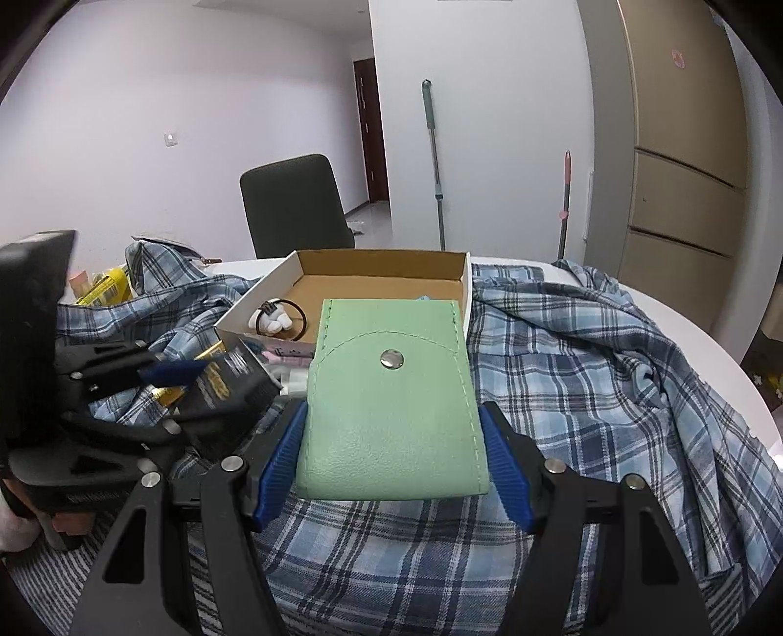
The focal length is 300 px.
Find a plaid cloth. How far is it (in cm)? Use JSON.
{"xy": [580, 372], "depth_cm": 22.8}
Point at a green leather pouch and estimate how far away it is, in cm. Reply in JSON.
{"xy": [392, 429], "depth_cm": 10.7}
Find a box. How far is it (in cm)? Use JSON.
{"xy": [311, 277], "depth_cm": 42.0}
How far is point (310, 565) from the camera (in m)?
0.128
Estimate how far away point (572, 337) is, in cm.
26.7
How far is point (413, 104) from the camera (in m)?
1.058
